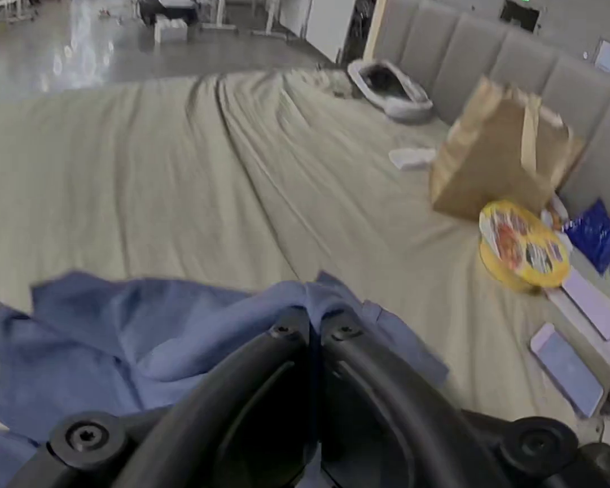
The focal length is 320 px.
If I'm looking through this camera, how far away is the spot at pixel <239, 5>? 407.0 cm
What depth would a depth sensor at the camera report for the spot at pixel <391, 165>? 63.3 cm
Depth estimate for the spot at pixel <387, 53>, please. 93.8 cm
